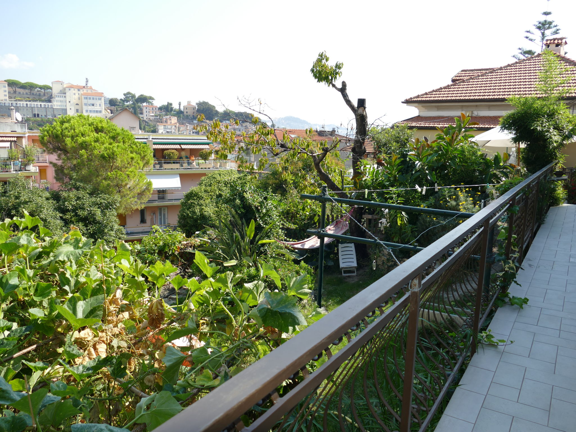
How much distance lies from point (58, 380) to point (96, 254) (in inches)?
35.8

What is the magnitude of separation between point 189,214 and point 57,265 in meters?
18.5

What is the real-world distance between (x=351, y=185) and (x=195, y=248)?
4007 millimetres

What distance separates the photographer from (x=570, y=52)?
64.0 ft

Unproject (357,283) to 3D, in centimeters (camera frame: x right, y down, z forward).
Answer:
(144, 140, 842)

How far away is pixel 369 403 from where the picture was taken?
1.24m

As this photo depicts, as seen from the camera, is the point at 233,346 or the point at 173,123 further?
the point at 173,123

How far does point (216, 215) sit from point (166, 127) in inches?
2523

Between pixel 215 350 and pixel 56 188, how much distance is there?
42.2 meters

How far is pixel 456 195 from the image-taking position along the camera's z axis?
6086mm

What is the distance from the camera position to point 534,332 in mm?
2691

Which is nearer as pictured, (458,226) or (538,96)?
(458,226)

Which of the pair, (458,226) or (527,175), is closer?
(458,226)

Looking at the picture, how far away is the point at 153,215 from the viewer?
118ft

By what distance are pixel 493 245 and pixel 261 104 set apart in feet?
28.9

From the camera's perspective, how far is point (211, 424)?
18.3 inches

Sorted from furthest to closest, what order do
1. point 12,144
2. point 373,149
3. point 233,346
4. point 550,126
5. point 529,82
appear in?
point 12,144
point 373,149
point 529,82
point 550,126
point 233,346

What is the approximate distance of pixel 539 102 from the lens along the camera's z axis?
6.23 meters

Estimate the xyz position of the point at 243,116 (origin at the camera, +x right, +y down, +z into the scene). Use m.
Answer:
(-1.24, -2.82, 11.42)

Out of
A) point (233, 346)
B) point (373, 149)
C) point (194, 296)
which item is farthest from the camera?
point (373, 149)

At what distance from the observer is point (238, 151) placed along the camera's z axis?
10766 millimetres

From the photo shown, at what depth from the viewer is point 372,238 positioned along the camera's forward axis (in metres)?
8.98

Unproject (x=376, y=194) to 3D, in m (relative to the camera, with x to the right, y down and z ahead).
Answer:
(1.61, -0.39, 7.35)
